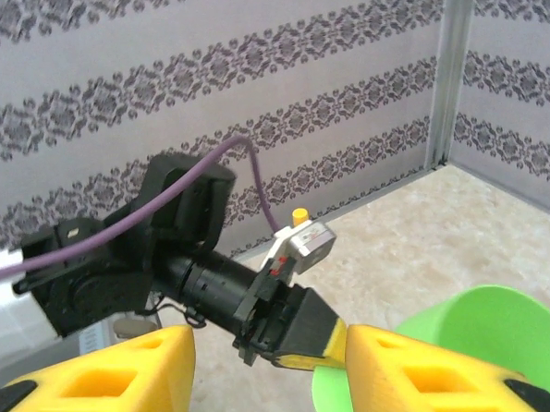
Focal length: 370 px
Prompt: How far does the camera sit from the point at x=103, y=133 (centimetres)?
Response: It's roughly 53.5 cm from the lens.

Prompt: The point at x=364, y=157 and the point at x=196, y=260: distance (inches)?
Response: About 23.2 in apart.

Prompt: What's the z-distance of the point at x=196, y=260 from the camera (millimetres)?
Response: Maybe 306 mm.

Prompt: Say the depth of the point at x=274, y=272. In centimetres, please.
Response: Its depth is about 28.9 cm.

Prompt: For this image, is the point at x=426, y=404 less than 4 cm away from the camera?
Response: no

